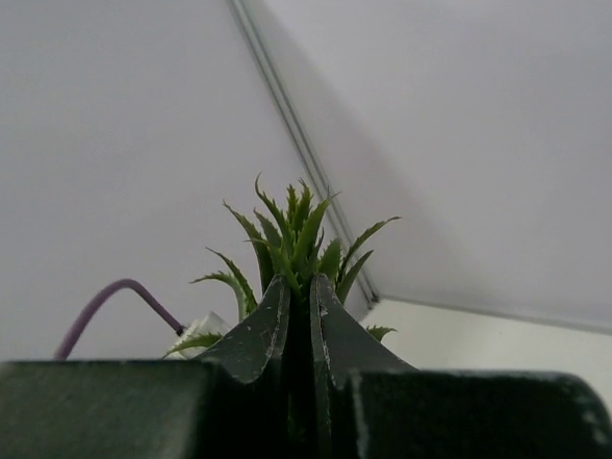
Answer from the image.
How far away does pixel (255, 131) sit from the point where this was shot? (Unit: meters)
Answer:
Maybe 0.89 meters.
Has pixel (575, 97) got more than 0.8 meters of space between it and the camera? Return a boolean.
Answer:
False
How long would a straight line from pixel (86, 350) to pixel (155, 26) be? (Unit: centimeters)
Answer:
That's roughly 60 centimeters.
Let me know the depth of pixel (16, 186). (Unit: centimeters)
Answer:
I'd say 63 centimeters.
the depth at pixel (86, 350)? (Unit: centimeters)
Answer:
About 69 centimeters from the camera.
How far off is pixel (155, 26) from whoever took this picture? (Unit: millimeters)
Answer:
Estimated at 764 millimeters.
